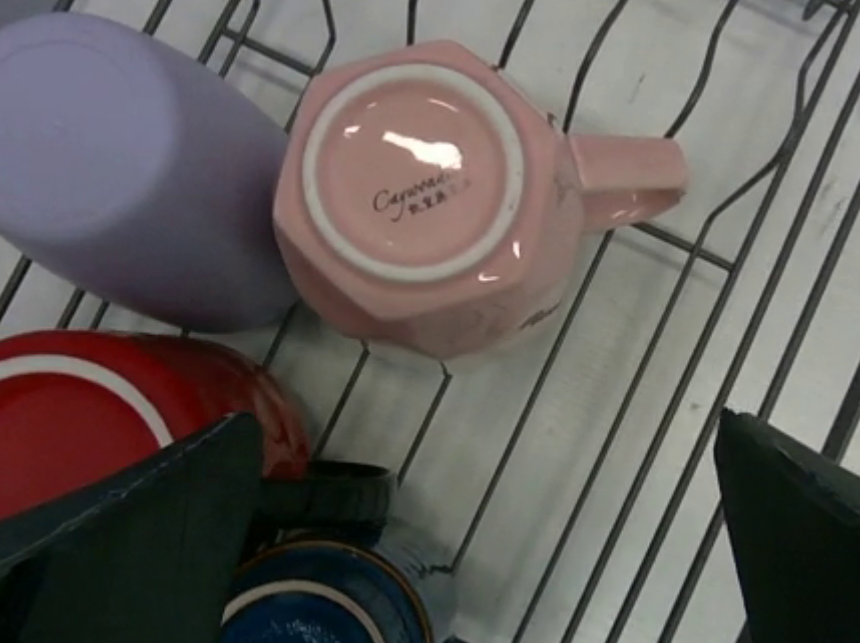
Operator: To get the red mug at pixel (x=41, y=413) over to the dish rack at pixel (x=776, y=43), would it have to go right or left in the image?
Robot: Right.
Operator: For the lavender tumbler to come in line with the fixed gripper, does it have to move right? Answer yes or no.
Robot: Yes.
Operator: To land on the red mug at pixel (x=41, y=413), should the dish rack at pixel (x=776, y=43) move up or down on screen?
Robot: Down.
